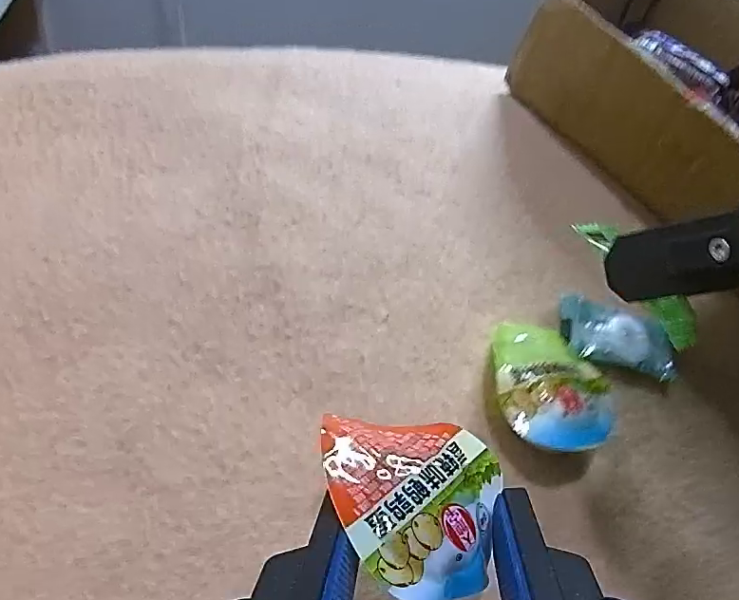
The picture puts the green-and-blue packet @ [548, 389] at a depth of 16 cm.
Along the camera's viewing axis, the tan cloth @ [59, 313] is 16 cm out.
Straight-line distance, the green-and-blue packet @ [548, 389] to the teal candy @ [615, 337]: 5 cm.
Of the teal candy @ [615, 337] and the orange-topped snack packet @ [410, 498], the lower depth value goes to the orange-topped snack packet.
The camera is separated from point [298, 55] by 24 cm.
The nearer to the camera, of point [507, 372] and point [476, 239], is point [507, 372].
Seen from the camera, of point [140, 242] and point [215, 480] the further one is point [140, 242].
The tan cloth @ [59, 313] and the orange-topped snack packet @ [410, 498] sit about 12 cm from each other.
